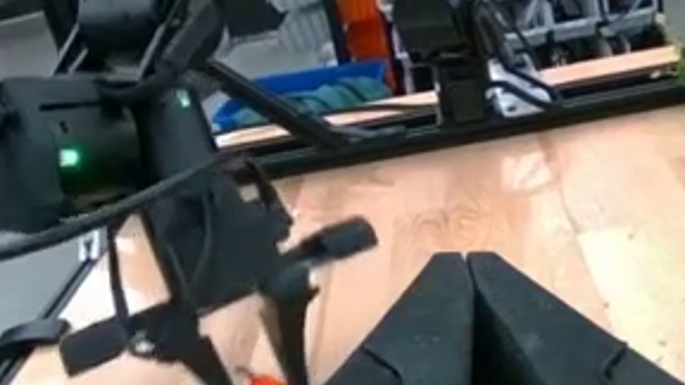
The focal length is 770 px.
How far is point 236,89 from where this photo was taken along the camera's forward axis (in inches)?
29.93

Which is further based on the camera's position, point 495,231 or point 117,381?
point 495,231

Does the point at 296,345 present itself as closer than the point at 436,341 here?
No

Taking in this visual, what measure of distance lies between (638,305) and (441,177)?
0.267 meters

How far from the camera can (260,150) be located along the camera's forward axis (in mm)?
831

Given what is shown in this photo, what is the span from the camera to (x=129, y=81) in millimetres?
397

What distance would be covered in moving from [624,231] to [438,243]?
0.458 feet

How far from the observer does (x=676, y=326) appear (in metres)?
0.449

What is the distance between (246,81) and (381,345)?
70.7cm

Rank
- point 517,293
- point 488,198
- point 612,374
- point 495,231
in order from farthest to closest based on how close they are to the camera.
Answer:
point 488,198
point 495,231
point 517,293
point 612,374

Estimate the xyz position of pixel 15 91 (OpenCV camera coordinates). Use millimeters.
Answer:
(-153, -48, 368)

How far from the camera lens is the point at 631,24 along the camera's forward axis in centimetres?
229.5

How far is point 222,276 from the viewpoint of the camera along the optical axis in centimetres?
37.7

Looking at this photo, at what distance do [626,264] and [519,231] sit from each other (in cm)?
9.6

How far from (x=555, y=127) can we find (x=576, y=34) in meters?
1.680

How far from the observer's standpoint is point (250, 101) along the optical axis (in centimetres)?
76.9

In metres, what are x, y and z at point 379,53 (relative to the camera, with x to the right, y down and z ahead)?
(0.141, -0.516, 2.828)

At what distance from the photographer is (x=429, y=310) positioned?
3.35 inches

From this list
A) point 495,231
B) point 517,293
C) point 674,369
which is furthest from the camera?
point 495,231

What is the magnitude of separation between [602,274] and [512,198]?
0.142 m

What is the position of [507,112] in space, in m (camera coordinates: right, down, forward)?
(0.168, -0.081, 0.766)

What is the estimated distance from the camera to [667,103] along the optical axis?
0.730 m

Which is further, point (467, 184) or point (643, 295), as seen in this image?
point (467, 184)
